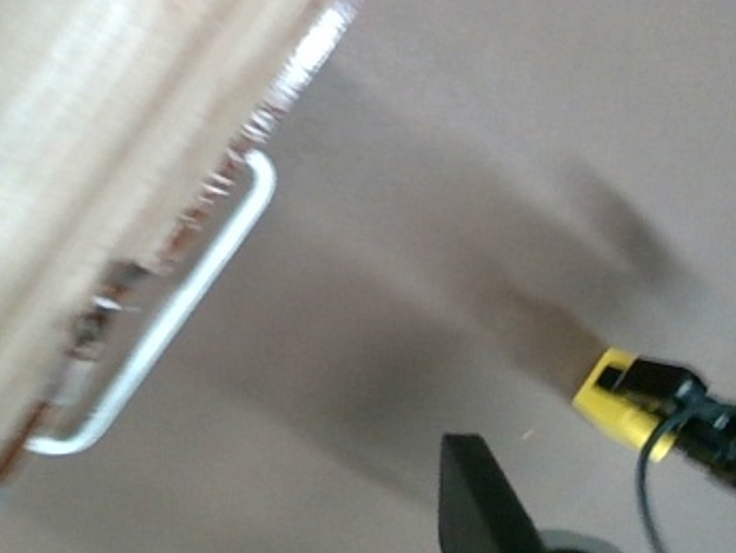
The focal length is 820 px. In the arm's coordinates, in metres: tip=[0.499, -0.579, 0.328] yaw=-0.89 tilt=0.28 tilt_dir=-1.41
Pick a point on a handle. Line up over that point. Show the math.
Handle: pixel (228, 248)
Going straight down, the gripper lands at: (115, 214)
Offset right in the image ≈ 0.078 m
Offset up in the image ≈ -0.066 m
Image right, in the arm's axes = (cos(yaw), sin(yaw)) = (cos(-0.89), sin(-0.89)) = (0.629, -0.777)
Image up, in the arm's axes = (-sin(yaw), cos(yaw)) = (0.777, 0.629)
Move = offset right × image right + offset up × image up = 0.078 × (0.629, -0.777) + (-0.066) × (0.777, 0.629) = (-0.002, -0.102) m
Goal = tip + move = (0.499, -0.579) + (-0.002, -0.102) = (0.497, -0.681) m
Length of the move = √((-0.002)² + (-0.102)²) = 0.102 m
Lined up already (within 0.02 m)? 0.102 ≥ 0.02, so no
